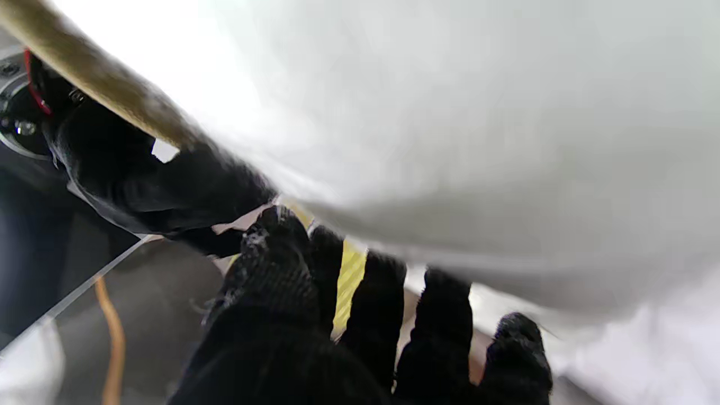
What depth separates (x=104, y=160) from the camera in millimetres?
164

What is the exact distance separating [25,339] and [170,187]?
4.060 ft

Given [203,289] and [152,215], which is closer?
[152,215]

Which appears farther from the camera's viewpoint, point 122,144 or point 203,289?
point 203,289

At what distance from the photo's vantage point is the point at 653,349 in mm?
221

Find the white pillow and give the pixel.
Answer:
(477, 140)

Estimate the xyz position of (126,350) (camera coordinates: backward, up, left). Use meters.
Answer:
(-0.739, -0.329, 0.551)

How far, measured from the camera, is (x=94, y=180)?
15.9 cm

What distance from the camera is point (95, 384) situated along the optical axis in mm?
705

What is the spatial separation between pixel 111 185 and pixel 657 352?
375 mm

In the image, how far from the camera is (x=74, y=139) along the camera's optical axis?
0.540 ft

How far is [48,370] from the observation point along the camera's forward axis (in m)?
0.79

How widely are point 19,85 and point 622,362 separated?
50.4 cm

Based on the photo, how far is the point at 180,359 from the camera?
66.9 cm

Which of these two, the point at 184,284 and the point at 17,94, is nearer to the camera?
the point at 17,94

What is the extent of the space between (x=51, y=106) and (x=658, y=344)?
17.41 inches

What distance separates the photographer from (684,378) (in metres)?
0.22

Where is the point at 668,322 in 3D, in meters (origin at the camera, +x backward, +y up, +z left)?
(-0.191, -0.068, -0.200)
